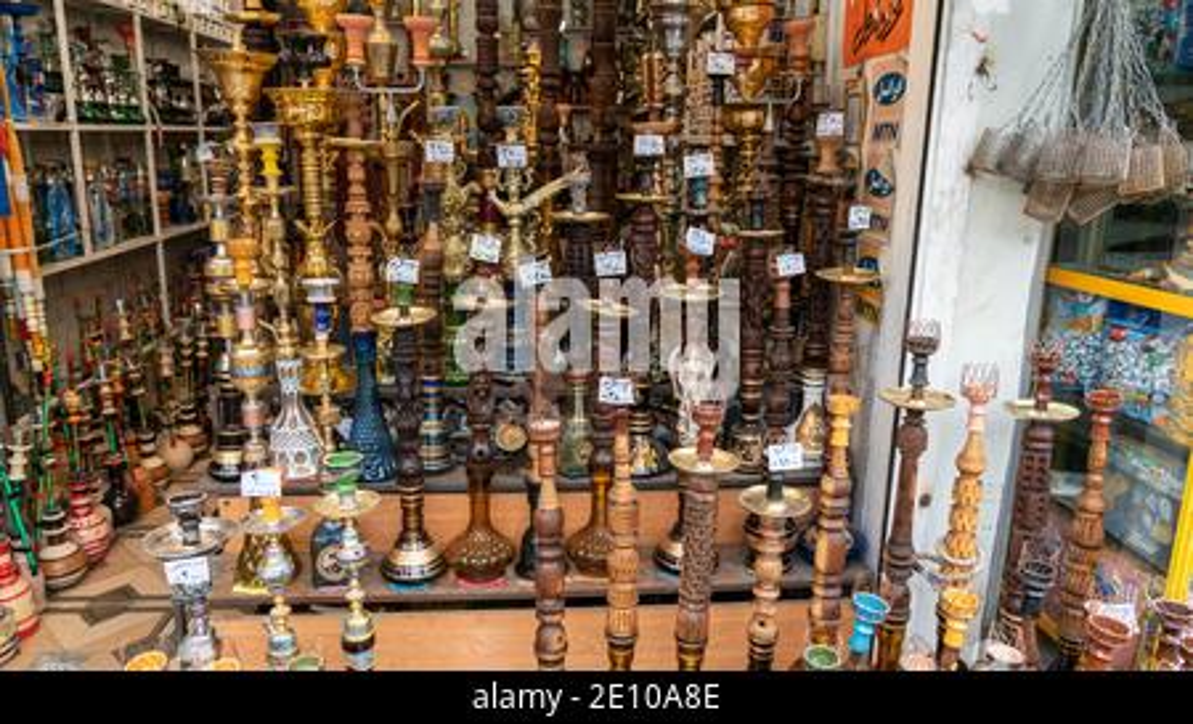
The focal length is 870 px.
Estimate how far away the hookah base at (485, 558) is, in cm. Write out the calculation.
Opposite edges: (447, 553), (515, 553)
Real span ~ 14.1 cm
Apparent span = 515 - 447 = 68 px
Distance = focal length * real span / apparent span = 870 * 14.1 / 68 = 180.4 cm
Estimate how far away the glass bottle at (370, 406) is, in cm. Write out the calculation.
Opposite edges: (355, 332), (376, 483)
Real span ~ 33.8 cm
Apparent span = sqrt((376 - 355)**2 + (483 - 332)**2) = 152 px
Distance = focal length * real span / apparent span = 870 * 33.8 / 152 = 193.5 cm
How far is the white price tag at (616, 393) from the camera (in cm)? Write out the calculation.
Opposite edges: (597, 391), (635, 391)
Real span ~ 6.3 cm
Apparent span = 635 - 597 = 38 px
Distance = focal length * real span / apparent span = 870 * 6.3 / 38 = 144.2 cm
